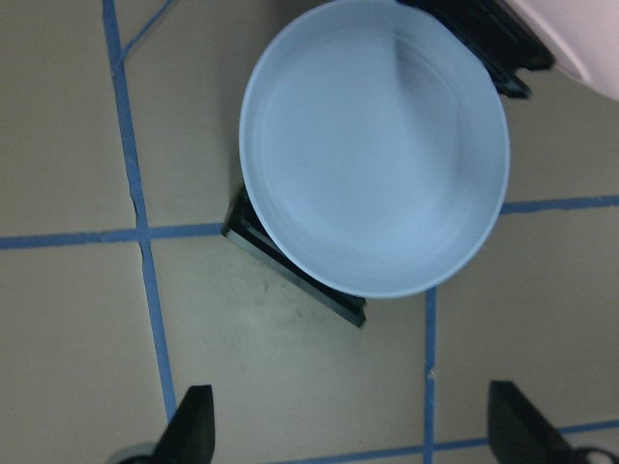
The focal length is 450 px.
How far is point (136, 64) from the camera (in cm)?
32.5
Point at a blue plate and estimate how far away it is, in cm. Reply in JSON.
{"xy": [372, 159], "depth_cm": 34.6}
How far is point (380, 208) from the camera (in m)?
0.351
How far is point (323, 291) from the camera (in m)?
0.311
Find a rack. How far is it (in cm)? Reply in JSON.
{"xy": [338, 307], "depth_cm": 31.4}
